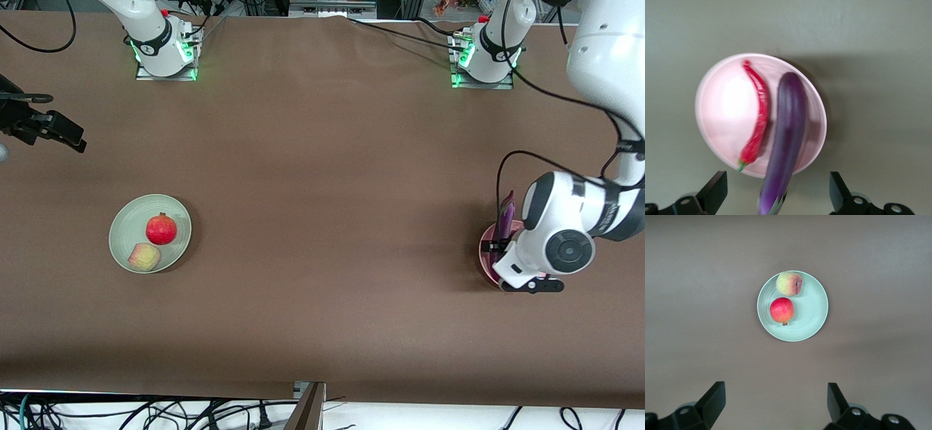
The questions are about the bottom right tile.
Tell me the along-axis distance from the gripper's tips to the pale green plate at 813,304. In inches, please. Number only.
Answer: 16.4
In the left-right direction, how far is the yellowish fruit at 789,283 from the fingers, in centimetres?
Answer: 1.4 to the right
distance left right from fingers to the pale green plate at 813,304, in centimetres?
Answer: 9.2 to the right
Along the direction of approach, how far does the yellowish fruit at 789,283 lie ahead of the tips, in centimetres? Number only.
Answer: 34.3
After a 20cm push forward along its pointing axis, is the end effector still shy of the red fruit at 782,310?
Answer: yes
